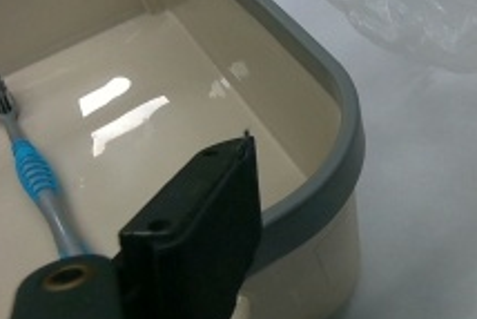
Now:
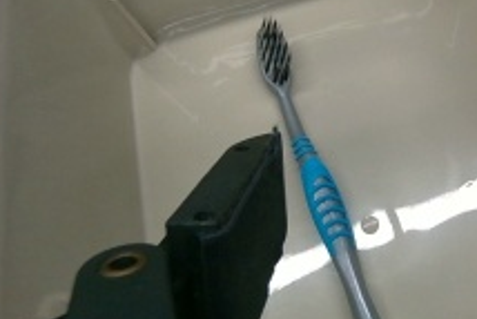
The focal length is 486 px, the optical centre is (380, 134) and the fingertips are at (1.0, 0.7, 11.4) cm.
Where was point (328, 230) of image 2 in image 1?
[34, 186]
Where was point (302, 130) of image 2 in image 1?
[21, 136]
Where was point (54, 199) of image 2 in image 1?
out of view
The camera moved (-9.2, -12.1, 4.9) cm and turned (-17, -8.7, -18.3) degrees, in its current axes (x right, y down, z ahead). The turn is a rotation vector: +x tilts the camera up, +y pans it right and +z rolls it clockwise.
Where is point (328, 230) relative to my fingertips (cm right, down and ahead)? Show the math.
In image 1: (34, 186)
Lens distortion: small
Corrected for the turn = (34, 186) rotated by (17, 8.7, 18.3) degrees = (146, -51)
Shift in y = -51 - 230 = -281 px
Pixels from centre = -51 - 134 = -185 px
Depth = (focal length × move down - pixels from centre × move ahead) / shift = (486 × (-12.1) - (-185) × 4.9) / (-281) = (-5880.6 - (-906.5)) / (-281) = -4974.1 / (-281) = 17.7 cm
Right of the camera = (x - centre x) × depth / focal length = (328 - 380) × 17.7 / 486 = -1.9 cm
Down from the camera = (y - centre y) × depth / focal length = (230 - 134) × 17.7 / 486 = 3.5 cm
Offset = (right, down, depth) - fingertips = (-1.9, 3.5, 17.7) - (1.0, 0.7, 11.4) = (-2.9, 2.8, 6.3) cm
Would closing now pinch that exact spot? no
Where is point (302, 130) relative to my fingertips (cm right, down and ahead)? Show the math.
In image 1: (21, 136)
Lens distortion: small
Corrected for the turn = (21, 136) rotated by (17, 8.7, 18.3) degrees = (141, -105)
Shift in y = -105 - 130 = -235 px
Pixels from centre = -105 - 134 = -239 px
Depth = (focal length × move down - pixels from centre × move ahead) / shift = (486 × (-12.1) - (-239) × 4.9) / (-235) = (-5880.6 - (-1171.1)) / (-235) = -4709.5 / (-235) = 20.0 cm
Right of the camera = (x - centre x) × depth / focal length = (302 - 380) × 20.0 / 486 = -3.2 cm
Down from the camera = (y - centre y) × depth / focal length = (130 - 134) × 20.0 / 486 = -0.2 cm
Offset = (right, down, depth) - fingertips = (-3.2, -0.2, 20.0) - (1.0, 0.7, 11.4) = (-4.2, -0.9, 8.6) cm
Would closing now pinch that exact spot? no
